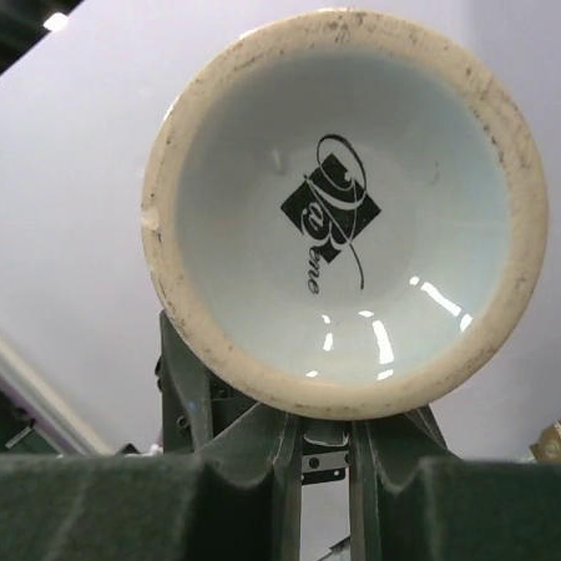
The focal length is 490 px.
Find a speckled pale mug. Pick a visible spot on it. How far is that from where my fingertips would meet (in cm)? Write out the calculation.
Where the fingertips would meet: at (329, 367), depth ~ 14.9 cm
Speckled pale mug: at (347, 196), depth ~ 8.5 cm
Forward = object depth - fingertip depth = 8.5 - 14.9 = -6.4 cm
Right of the fingertips ~ 0.4 cm
Down from the fingertips ~ -3.8 cm
Straight-line distance = sqrt(forward**2 + right**2 + down**2) = sqrt((-6.4)**2 + 0.4**2 + (-3.8)**2) = 7.5 cm
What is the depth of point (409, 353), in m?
0.087
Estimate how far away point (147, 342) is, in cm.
78.9
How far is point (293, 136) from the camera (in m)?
0.083
